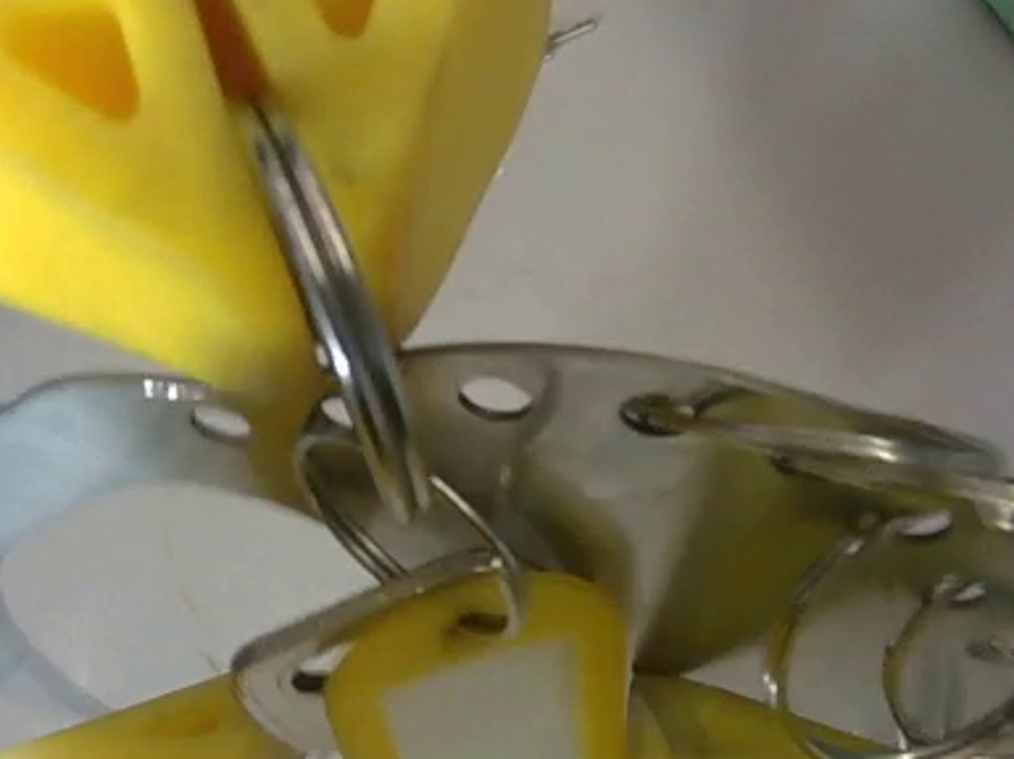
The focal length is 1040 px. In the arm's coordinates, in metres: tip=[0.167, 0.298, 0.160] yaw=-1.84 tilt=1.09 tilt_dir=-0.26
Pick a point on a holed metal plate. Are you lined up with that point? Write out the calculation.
Holed metal plate: pixel (538, 425)
Going straight down, the gripper lands at: (468, 720)
Gap right in the picture ≈ 0.005 m
Gap up in the picture ≈ 0.012 m
Picture right, in the arm's axes = (cos(yaw), sin(yaw)) = (cos(-1.84), sin(-1.84)) = (-0.266, -0.964)
Picture up, in the arm's axes = (-sin(yaw), cos(yaw)) = (0.964, -0.266)
Move = gap right × picture right + gap up × picture up = 0.005 × (-0.266, -0.964) + 0.012 × (0.964, -0.266) = (0.010, -0.008) m
Target = tip + move = (0.167, 0.298) + (0.010, -0.008) = (0.177, 0.290) m
Distance to move = √(0.010² + (-0.008)²) = 0.013 m
Lined up (within 0.02 m)? 0.013 < 0.02, so yes
